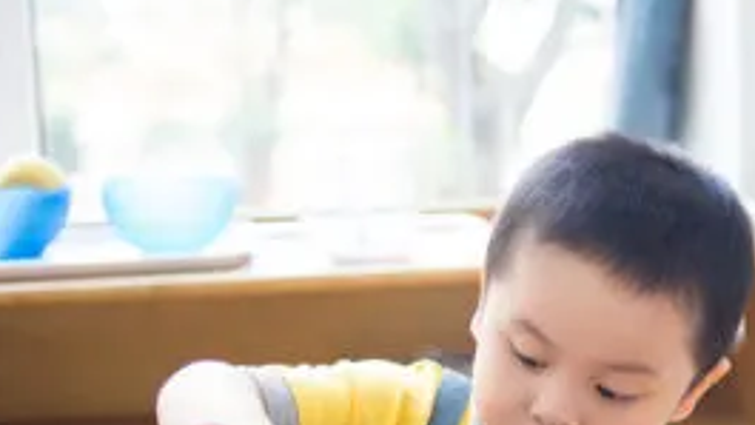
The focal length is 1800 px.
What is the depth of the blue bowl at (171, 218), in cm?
238.1
